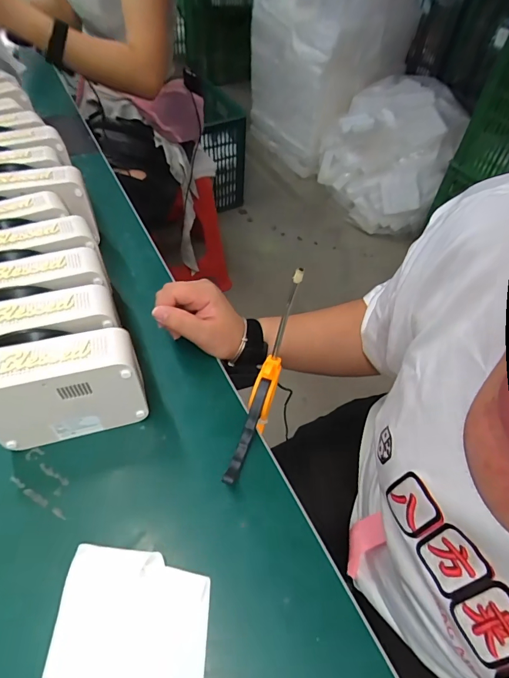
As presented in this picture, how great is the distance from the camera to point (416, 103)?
143.4 centimetres

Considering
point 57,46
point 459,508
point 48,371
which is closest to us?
point 459,508

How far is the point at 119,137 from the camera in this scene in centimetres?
94.7

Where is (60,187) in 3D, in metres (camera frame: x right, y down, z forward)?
(-0.229, -0.179, 0.461)

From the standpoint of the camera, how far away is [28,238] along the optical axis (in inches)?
15.48

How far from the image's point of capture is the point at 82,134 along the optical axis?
71.0 centimetres

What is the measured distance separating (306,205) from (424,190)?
52.0cm

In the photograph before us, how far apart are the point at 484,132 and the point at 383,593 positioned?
1.328 meters

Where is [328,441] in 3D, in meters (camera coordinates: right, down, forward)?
(0.106, 0.148, 0.563)

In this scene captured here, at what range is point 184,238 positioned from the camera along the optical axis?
3.929ft

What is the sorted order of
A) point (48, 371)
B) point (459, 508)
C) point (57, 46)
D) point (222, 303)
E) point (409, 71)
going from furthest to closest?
point (409, 71)
point (57, 46)
point (222, 303)
point (48, 371)
point (459, 508)

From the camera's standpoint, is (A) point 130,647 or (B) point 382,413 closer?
(A) point 130,647

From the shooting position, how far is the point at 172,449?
36.5cm

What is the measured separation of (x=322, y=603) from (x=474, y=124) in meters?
1.390

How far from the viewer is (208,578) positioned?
0.991ft

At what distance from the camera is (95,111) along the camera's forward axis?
939 mm

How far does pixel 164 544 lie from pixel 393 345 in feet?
0.868

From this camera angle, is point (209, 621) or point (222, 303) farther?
point (222, 303)

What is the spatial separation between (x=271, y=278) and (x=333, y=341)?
1157 millimetres

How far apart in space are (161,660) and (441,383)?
0.278m

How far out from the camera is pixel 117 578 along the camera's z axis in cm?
29.5

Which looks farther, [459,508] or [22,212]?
[22,212]

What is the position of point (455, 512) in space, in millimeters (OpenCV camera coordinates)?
(140, 121, 273)
